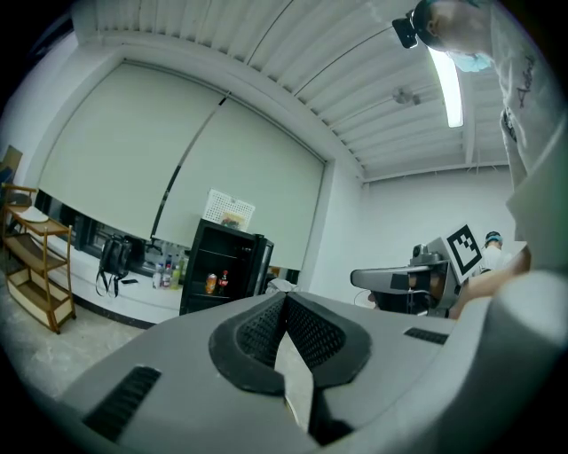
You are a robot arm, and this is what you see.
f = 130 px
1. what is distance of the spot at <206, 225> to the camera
It's about 67cm away.
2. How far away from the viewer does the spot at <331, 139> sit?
It's about 184cm away.
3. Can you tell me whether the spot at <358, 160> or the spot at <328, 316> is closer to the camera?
That would be the spot at <328, 316>.
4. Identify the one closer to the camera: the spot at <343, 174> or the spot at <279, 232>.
Going with the spot at <279, 232>.
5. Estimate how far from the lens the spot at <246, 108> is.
That's 136cm.
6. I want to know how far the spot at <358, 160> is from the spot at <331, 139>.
Estimated: 87cm.
